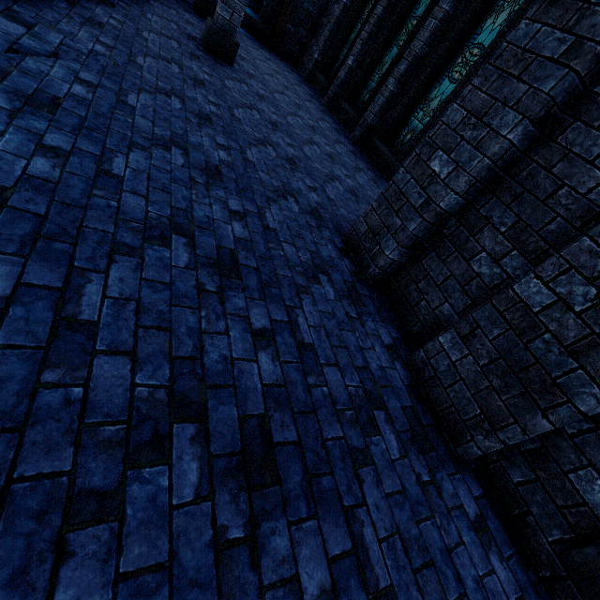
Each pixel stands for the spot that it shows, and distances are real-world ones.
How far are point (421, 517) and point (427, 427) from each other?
766 millimetres

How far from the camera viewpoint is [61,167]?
7.27 ft

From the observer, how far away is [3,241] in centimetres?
164

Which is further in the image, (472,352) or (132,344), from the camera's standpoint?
(472,352)

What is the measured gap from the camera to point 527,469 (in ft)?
7.72

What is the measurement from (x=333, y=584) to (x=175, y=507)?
2.82ft

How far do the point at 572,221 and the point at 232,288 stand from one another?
9.02 ft

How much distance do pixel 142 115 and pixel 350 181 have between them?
13.7 feet

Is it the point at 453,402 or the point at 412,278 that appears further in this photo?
the point at 412,278

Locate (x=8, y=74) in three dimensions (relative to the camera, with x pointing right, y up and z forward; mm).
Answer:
(-2488, 1927, 2564)

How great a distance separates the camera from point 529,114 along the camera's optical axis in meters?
2.52

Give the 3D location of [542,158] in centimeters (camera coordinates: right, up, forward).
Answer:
(212, 123, 262)

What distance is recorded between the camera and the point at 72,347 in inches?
58.9

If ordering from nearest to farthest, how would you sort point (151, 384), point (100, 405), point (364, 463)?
point (100, 405)
point (151, 384)
point (364, 463)

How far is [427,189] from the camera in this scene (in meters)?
3.18

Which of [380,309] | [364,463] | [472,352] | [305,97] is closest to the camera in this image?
[364,463]

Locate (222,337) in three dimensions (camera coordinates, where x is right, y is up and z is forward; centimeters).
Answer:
(-52, -25, 203)

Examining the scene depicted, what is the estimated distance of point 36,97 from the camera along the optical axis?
2.57 metres

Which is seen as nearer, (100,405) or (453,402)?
(100,405)

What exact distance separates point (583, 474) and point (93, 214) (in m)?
3.88

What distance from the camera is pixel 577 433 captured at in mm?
2152

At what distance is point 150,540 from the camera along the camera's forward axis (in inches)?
47.4

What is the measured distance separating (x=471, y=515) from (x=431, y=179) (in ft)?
9.90
